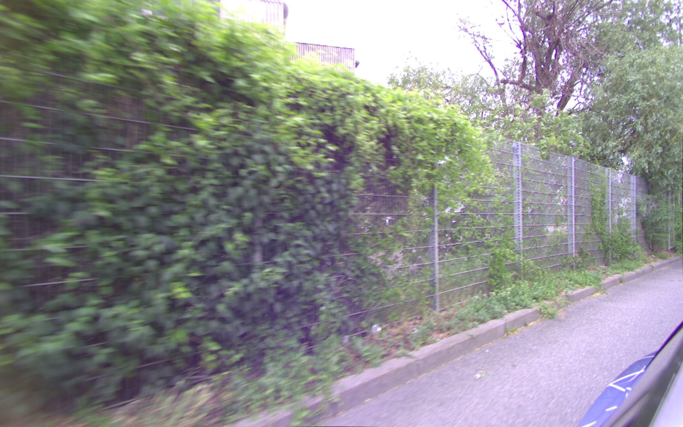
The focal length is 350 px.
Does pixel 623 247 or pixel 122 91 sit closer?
pixel 122 91

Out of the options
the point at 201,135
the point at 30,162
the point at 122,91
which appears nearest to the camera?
the point at 30,162

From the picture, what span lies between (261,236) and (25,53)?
5.85ft

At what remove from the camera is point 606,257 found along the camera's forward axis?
9.00 meters

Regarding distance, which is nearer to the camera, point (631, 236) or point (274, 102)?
point (274, 102)

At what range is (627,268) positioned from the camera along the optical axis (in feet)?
27.9

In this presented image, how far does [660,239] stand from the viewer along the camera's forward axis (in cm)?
1184

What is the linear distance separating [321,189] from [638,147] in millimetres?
12600

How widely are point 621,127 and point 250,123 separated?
43.9ft

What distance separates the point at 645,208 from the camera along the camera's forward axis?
11.0 metres

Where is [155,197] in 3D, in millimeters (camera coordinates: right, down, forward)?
(-1275, -80, 2486)

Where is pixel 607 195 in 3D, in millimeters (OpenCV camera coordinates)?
(6960, -351, 9070)

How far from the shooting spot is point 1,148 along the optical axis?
205 centimetres

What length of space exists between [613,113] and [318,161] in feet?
42.6

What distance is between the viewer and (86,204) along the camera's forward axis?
205cm

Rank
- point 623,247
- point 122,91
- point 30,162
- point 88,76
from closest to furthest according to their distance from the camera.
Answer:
point 30,162
point 88,76
point 122,91
point 623,247

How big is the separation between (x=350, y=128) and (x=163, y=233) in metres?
1.84

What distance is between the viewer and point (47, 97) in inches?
83.3

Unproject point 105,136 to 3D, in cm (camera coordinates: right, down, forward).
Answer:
(-155, -47, 237)

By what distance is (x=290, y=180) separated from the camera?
3180mm

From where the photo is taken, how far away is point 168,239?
2437 millimetres

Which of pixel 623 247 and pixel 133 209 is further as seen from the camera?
pixel 623 247

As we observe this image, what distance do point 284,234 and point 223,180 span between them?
670 mm
